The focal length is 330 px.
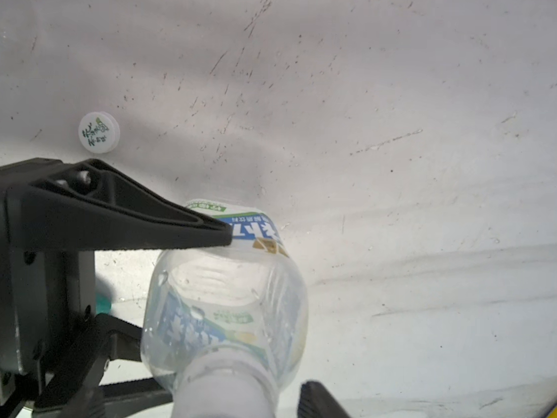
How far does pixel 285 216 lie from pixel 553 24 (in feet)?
0.729

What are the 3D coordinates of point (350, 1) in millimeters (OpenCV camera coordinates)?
(47, -138, 259)

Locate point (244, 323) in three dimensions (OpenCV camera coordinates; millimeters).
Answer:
(-13, 37, 117)

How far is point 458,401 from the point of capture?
0.352 m

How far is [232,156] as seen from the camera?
0.877 feet

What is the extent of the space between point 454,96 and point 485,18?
0.051 m

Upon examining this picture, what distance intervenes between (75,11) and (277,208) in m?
0.210

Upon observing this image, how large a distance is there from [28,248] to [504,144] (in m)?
0.328

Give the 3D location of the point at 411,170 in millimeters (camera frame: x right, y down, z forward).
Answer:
(99, -28, 295)

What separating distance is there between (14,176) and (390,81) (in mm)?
258

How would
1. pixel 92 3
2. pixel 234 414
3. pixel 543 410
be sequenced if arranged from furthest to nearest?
pixel 543 410 → pixel 92 3 → pixel 234 414

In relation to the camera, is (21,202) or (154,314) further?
(154,314)

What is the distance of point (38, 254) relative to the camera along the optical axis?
0.114 m

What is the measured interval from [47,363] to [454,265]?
0.308 metres

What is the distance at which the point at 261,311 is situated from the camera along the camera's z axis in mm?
123

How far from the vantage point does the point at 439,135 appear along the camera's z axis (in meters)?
0.292

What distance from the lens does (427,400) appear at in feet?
1.140

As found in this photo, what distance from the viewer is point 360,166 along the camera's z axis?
0.942 ft

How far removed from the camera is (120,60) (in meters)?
0.236

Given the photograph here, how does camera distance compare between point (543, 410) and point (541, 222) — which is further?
point (543, 410)

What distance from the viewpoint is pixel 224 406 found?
81 millimetres

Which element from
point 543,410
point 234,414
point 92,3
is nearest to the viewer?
point 234,414

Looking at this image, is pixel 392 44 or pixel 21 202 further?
pixel 392 44
